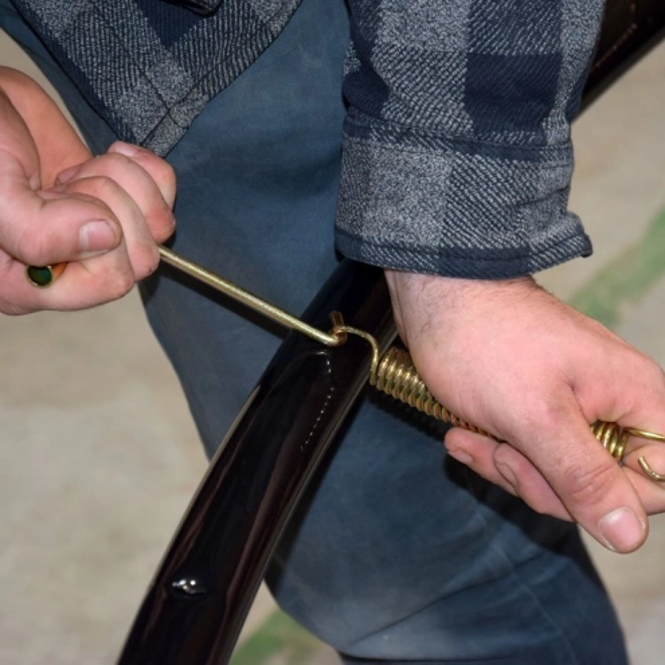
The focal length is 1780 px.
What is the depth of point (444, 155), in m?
0.73
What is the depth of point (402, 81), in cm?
72.4
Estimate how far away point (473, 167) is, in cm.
72.9
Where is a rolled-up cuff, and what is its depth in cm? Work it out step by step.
Position in the image: (454, 204)
Opposite edges: (341, 191), (581, 223)
Apparent size = √((581 − 341)² + (223 − 191)²) = 242 px
Physical size ≈ 10.0 cm
Depth = focal length × physical size / apparent size = 1780 × 10.0 / 242 = 73.6 cm
